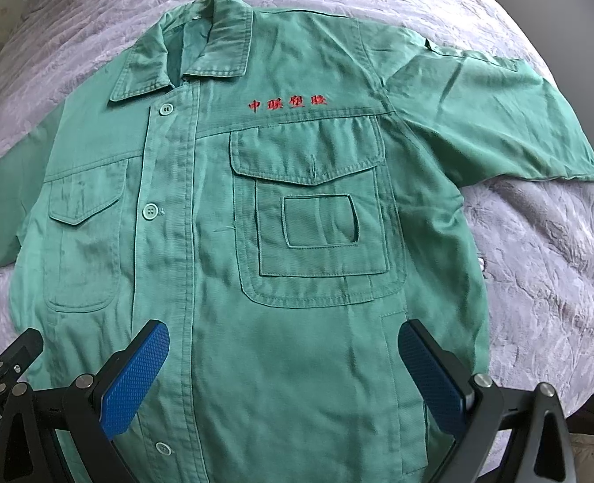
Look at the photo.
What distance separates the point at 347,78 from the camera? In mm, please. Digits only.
232
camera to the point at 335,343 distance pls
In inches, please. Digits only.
7.2
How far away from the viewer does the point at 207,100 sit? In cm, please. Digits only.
24.2
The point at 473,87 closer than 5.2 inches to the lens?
no
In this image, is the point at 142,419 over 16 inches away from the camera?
no
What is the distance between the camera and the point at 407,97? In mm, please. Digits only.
222
